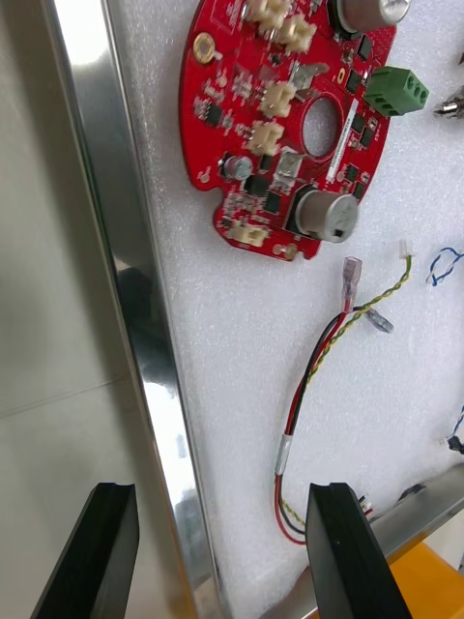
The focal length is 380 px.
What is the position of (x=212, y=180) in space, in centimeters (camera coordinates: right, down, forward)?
(-0.4, -4.0, 12.0)

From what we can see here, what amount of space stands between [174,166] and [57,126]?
0.035 meters

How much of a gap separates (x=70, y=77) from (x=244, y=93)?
0.051 meters

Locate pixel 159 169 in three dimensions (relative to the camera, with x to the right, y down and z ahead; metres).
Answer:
(-0.020, -0.043, 0.117)

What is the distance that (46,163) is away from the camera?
0.101 m

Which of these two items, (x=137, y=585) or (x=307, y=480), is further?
(x=307, y=480)

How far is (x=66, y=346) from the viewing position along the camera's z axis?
120 mm

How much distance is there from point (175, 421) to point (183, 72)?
0.364 ft

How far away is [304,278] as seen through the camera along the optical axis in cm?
16.3

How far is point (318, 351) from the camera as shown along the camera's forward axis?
7.21 inches

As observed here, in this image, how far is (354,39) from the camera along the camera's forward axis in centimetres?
12.7

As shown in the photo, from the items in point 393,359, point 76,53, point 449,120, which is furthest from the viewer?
point 393,359

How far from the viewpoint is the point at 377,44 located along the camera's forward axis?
0.440 ft

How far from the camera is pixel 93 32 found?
0.090 metres

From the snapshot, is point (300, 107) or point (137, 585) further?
point (137, 585)

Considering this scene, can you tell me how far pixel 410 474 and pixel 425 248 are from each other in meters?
0.182

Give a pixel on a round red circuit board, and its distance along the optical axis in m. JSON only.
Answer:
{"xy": [290, 125], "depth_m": 0.126}

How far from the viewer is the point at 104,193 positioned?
102 millimetres
